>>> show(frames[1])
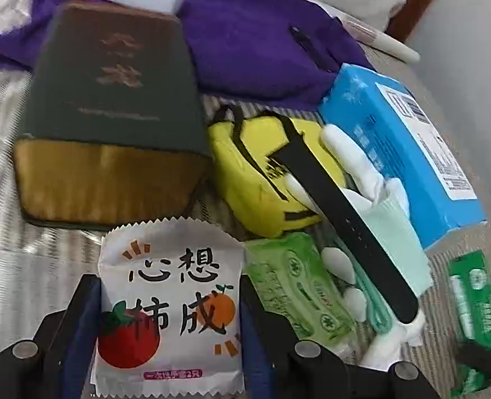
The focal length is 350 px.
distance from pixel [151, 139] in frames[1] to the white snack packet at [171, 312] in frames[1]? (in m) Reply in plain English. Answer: Roughly 0.061 meters in a straight line.
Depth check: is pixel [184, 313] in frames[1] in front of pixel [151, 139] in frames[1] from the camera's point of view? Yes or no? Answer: yes
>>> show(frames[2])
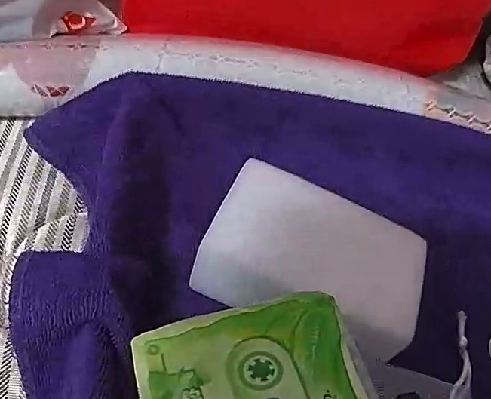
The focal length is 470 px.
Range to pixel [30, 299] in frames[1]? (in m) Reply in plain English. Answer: 0.124 meters or so.
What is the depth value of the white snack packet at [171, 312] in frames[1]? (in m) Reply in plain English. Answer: 0.099 meters.
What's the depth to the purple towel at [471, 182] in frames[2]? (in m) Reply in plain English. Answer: It's roughly 0.228 meters from the lens.
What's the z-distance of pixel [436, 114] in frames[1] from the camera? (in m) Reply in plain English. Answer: About 0.508 meters.
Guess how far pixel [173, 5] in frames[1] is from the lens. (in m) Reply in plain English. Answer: It's roughly 0.279 meters from the lens.
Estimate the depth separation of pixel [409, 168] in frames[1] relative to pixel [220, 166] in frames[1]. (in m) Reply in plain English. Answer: It's 0.035 meters deeper.
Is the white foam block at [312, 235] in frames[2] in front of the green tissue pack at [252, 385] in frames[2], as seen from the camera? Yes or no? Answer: no
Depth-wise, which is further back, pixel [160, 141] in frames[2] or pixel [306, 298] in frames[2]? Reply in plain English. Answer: It would be pixel [160, 141] in frames[2].
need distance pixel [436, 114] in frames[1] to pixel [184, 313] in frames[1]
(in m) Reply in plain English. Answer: Straight line: 0.565 meters.
